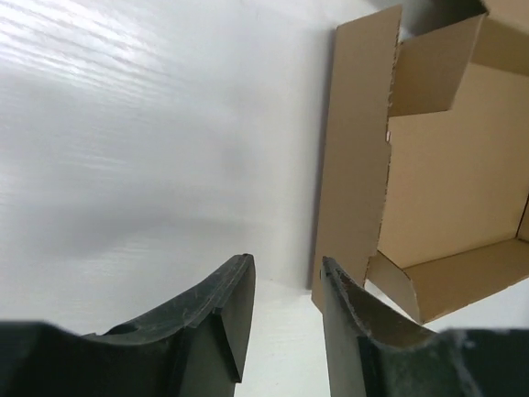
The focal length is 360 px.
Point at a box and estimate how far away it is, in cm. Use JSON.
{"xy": [455, 172], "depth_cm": 32.0}
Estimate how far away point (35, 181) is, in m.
0.15
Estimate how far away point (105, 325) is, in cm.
19.0
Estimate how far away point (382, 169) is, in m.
0.18
